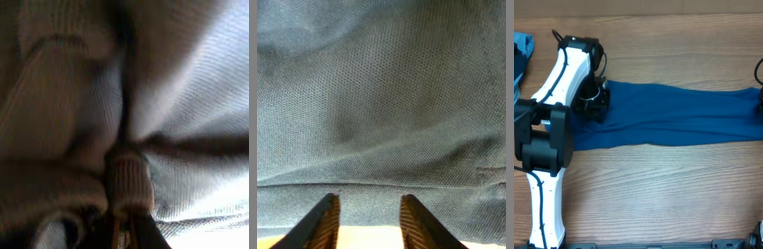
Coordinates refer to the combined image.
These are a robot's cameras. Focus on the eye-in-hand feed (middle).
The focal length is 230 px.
Q: What's the straight-line gap from fingertip to the shirt at column 358, row 91 (centimeters)? Answer in JSON.
A: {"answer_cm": 6}
